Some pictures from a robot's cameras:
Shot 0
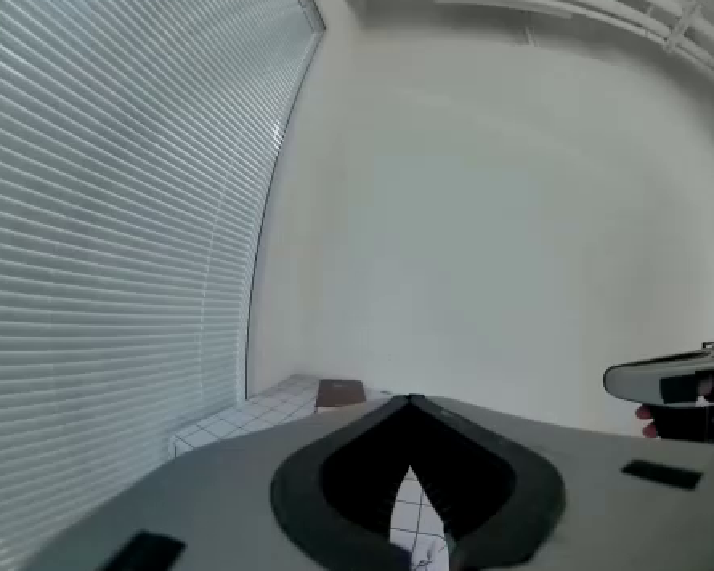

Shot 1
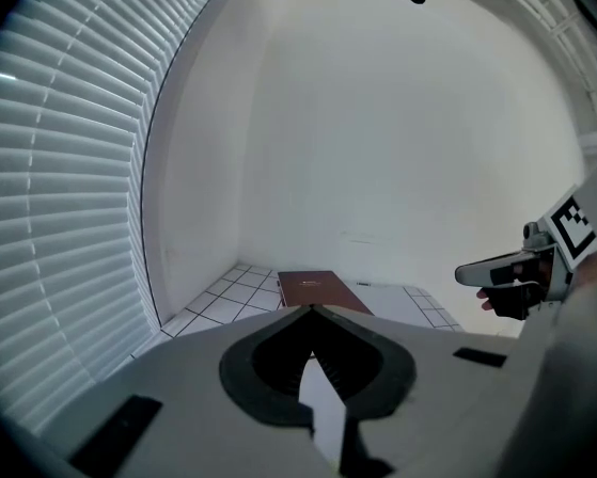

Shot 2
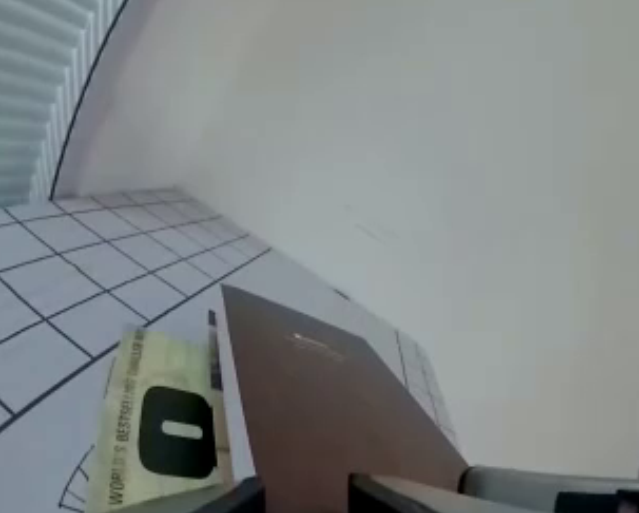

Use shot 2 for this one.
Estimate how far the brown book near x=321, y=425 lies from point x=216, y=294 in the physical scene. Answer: 255 mm
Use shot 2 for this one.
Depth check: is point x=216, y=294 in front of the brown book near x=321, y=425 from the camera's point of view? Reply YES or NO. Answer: NO
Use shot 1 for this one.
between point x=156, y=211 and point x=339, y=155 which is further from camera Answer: point x=339, y=155
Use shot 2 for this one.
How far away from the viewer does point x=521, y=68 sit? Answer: 510 mm
